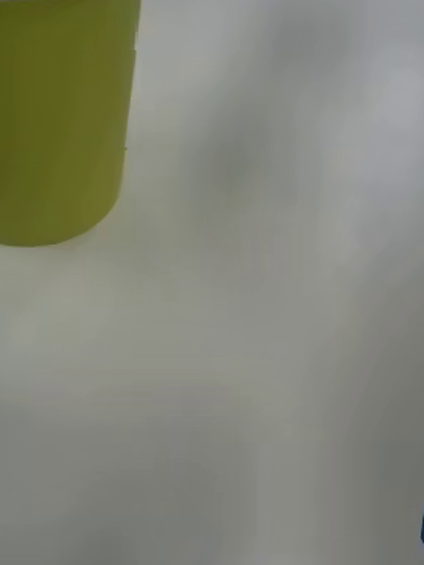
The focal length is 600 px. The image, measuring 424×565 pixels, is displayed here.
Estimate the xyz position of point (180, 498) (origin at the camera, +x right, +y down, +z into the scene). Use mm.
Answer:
(-22, 147, 393)

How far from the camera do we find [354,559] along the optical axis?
382 millimetres

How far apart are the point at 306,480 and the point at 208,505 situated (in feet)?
0.235

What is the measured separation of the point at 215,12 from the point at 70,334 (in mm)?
450

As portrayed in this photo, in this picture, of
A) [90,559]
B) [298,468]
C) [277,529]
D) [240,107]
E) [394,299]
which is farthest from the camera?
[240,107]

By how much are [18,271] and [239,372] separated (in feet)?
0.643

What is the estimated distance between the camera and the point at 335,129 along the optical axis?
0.628 meters

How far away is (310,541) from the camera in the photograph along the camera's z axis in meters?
0.386

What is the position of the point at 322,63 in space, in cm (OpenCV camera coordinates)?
(12.3, -24.1, 68.8)

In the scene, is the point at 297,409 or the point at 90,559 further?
the point at 297,409

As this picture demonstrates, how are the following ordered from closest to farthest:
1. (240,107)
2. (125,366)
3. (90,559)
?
(90,559) < (125,366) < (240,107)

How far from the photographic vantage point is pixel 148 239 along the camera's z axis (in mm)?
518

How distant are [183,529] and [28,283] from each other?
0.752 feet

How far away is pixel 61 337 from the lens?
1.488 ft

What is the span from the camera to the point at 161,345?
460 millimetres

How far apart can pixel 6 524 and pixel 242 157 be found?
0.387m

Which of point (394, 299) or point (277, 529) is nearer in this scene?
point (277, 529)

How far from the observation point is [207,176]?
1.867ft

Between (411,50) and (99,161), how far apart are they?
447mm

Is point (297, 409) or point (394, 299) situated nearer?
point (297, 409)

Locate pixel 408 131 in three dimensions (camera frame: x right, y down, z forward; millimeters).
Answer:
(204, -156, 640)

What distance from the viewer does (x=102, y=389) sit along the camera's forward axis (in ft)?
1.420

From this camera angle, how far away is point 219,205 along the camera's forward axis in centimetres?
54.9
